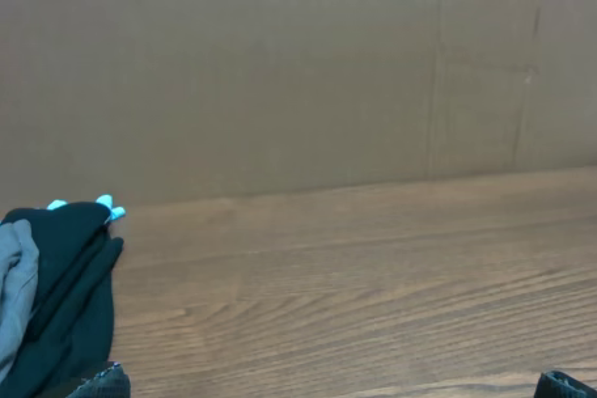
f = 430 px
> Which sideways direction should the gripper take to stay clear of the black cloth near x=66, y=344?
right
> Would a 10 inches advance along the gripper axis move the fingertips beyond the level of the black cloth near x=66, y=344?
yes
